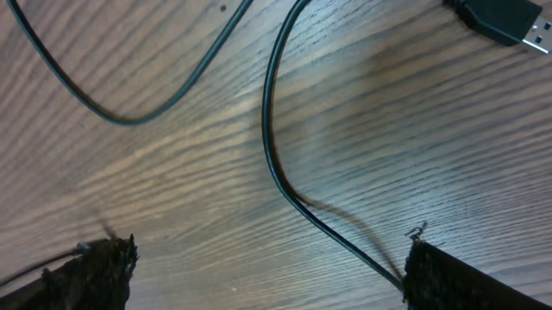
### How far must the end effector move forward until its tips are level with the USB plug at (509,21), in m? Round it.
Approximately 0.06 metres

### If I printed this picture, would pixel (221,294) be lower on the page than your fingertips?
Yes

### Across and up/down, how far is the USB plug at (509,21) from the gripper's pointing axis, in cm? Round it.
Right: 10 centimetres / up: 7 centimetres

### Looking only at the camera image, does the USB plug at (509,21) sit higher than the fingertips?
Yes

